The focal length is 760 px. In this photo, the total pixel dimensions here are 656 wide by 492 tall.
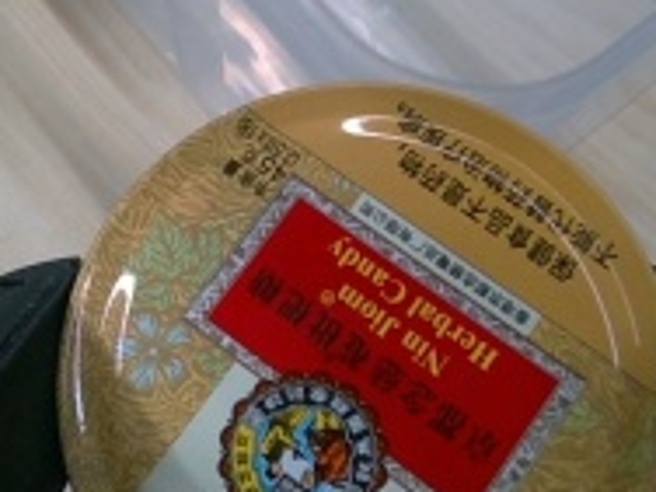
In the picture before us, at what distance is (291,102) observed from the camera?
7.8cm

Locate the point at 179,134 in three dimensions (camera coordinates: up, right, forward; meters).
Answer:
(0.035, -0.047, 0.237)

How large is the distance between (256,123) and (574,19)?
8.65 inches

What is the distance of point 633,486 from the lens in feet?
0.235

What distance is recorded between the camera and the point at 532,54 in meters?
0.260

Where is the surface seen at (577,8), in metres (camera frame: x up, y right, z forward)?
(0.082, 0.086, 0.268)

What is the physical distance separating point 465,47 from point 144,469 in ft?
0.711

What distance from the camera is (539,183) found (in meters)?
0.077

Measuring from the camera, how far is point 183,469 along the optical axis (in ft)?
0.232

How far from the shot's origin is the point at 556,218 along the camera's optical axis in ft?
0.250

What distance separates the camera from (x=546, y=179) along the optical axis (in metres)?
0.077

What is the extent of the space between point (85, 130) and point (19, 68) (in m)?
0.032

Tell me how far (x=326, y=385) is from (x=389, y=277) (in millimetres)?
12

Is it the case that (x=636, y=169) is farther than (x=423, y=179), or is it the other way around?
(x=636, y=169)

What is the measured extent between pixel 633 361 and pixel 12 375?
0.058m

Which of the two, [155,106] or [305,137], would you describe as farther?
[155,106]

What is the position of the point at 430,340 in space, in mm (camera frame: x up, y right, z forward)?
(-9, 10, 73)

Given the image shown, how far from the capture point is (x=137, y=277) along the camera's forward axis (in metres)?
0.074

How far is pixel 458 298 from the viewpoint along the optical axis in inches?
2.92
